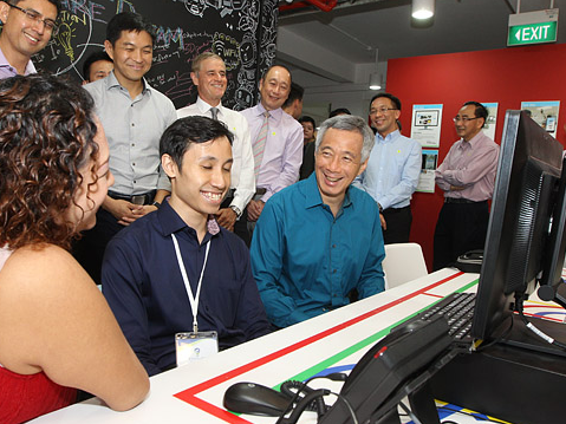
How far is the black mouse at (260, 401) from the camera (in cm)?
84.9
